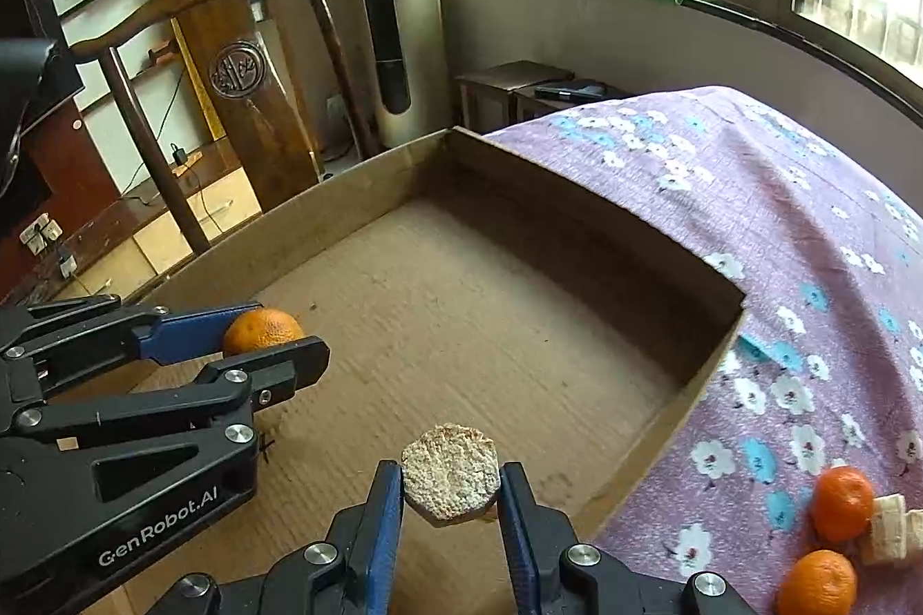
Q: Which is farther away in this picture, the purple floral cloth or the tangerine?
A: I'd go with the purple floral cloth.
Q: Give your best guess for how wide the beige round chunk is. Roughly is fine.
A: Around 27mm across.
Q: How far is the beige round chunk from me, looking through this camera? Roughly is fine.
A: The depth is 115mm.
